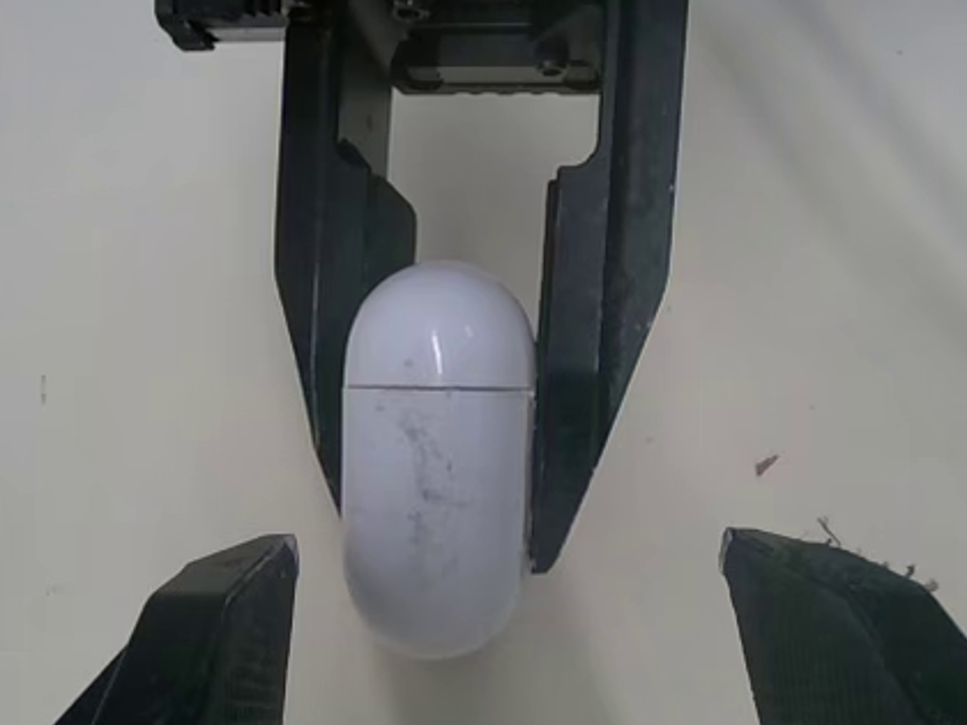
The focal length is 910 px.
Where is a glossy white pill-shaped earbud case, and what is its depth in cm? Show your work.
Pixel: (436, 475)
Endpoints: (432, 657), (441, 263)
Size in pixels = √((441 − 432)² + (657 − 263)²) = 394 px
True size ≈ 4.5 cm
Distance = focal length × true size ÷ size in pixels = 910 × 4.5 ÷ 394 = 10.4 cm
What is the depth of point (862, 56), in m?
0.266
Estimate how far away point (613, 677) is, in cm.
21.1
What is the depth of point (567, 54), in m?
0.129
